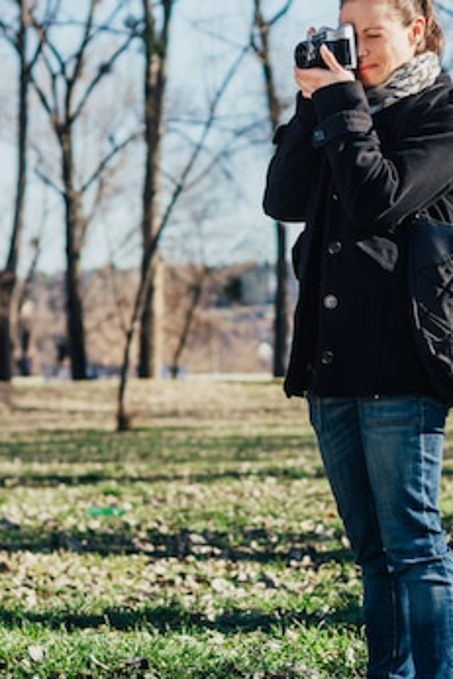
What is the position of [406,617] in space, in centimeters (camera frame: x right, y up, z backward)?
(56, -86, -413)

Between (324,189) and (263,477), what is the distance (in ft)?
32.7

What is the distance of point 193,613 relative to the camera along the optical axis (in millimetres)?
6817

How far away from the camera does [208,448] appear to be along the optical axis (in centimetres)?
1820

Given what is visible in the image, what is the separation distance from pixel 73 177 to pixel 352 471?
35.6 meters

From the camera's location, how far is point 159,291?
36.5 metres

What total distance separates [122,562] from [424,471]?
16.5 ft

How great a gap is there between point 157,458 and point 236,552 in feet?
25.9

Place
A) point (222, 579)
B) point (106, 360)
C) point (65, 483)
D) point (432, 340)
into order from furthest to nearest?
point (106, 360) → point (65, 483) → point (222, 579) → point (432, 340)

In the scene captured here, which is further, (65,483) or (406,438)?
(65,483)

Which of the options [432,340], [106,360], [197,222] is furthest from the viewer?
[106,360]

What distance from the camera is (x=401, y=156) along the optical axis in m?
3.88

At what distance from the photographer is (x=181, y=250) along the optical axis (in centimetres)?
5584

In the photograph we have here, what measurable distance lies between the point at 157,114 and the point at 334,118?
25.4 meters

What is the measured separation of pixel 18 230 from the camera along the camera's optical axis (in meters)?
37.6

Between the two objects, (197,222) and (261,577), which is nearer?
(261,577)

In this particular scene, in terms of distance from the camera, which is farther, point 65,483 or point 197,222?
point 197,222

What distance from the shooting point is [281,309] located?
3779 centimetres

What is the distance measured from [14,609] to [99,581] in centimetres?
96

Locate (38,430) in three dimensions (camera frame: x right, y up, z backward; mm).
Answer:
(-3333, -1611, -23570)

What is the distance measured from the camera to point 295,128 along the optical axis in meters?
4.13

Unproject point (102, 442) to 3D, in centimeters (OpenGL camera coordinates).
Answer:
(-186, -155, -2003)

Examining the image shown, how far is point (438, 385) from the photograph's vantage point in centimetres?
380
